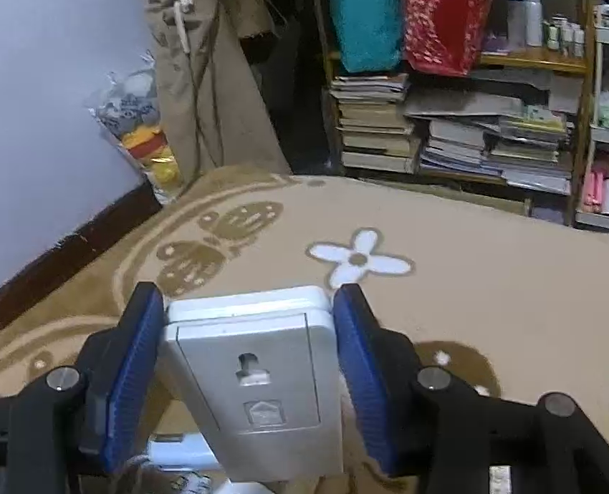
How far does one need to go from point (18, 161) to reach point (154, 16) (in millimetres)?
538

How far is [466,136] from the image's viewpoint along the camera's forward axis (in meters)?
1.051

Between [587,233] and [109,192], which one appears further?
[109,192]

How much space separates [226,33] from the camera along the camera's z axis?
3.322 feet

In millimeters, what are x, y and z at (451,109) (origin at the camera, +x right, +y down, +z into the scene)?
(373, -327, 1023)

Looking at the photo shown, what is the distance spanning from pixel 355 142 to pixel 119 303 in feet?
2.838

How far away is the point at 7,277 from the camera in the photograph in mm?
1047

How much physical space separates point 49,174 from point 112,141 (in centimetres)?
22.5

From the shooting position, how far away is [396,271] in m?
0.433

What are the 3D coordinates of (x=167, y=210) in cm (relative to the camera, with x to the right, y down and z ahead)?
(-19.8, -5.0, 61.9)

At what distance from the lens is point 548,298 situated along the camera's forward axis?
372mm

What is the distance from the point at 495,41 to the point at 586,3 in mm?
260

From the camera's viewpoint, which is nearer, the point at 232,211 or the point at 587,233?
the point at 587,233

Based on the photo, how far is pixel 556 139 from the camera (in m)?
0.947

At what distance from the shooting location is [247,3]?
998 millimetres

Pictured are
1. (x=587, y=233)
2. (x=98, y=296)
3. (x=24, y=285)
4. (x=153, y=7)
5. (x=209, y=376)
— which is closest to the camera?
(x=209, y=376)

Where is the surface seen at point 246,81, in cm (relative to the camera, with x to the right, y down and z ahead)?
(-14.6, -42.9, 109.0)

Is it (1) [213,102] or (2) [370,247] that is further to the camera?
(1) [213,102]

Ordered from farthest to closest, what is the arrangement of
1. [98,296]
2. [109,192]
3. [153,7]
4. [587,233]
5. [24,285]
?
1. [109,192]
2. [24,285]
3. [153,7]
4. [98,296]
5. [587,233]

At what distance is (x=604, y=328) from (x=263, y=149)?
100.0 centimetres

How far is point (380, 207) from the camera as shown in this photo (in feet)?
1.729

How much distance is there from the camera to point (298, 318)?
11.4cm

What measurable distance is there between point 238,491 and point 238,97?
1032mm
